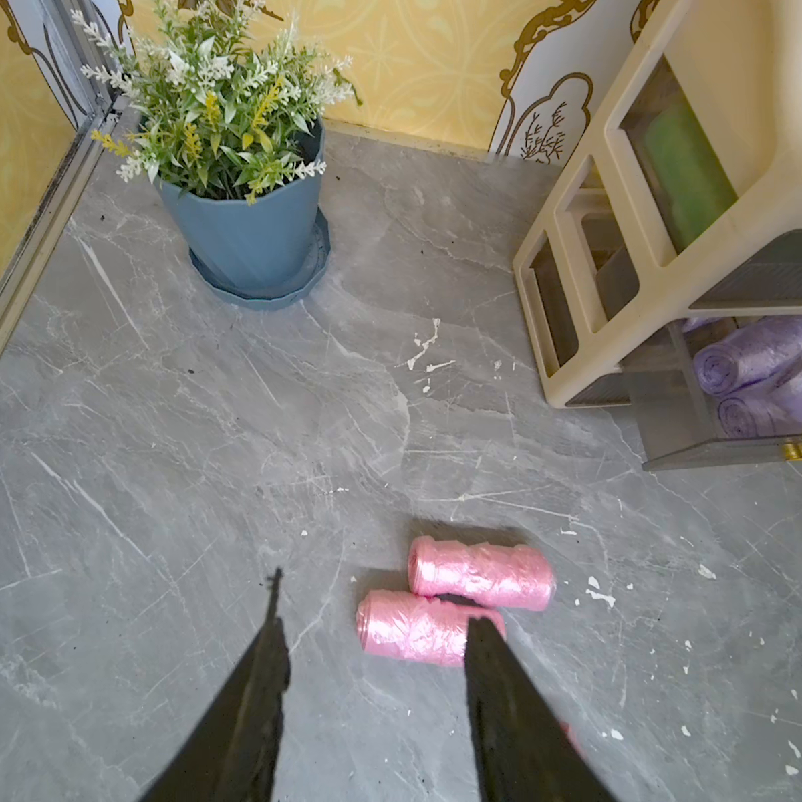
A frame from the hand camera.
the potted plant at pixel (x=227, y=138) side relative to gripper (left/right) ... Left.
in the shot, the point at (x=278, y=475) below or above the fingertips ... Above.
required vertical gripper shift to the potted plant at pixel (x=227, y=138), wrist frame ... Up: 9.3 centimetres.
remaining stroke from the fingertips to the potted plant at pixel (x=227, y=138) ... 26.0 centimetres.
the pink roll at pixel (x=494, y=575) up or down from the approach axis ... Down.
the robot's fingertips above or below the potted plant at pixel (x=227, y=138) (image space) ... Below.
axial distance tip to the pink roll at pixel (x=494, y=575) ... 16.8 centimetres.
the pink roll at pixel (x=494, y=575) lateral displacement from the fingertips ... Right: 8.8 centimetres.
